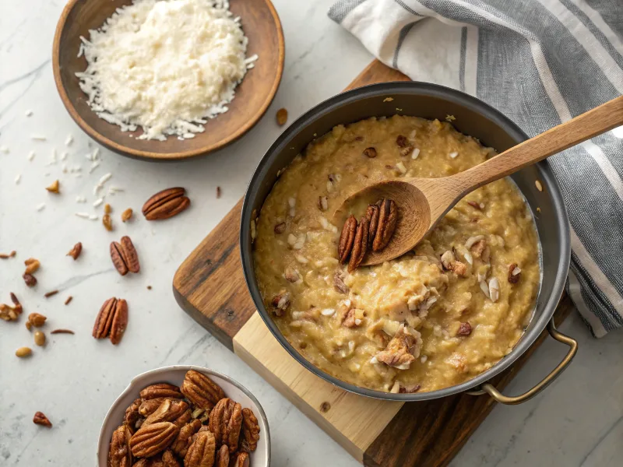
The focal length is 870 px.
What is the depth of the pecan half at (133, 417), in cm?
61.6
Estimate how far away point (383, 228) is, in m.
0.598
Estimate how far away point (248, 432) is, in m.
0.611
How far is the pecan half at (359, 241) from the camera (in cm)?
59.2
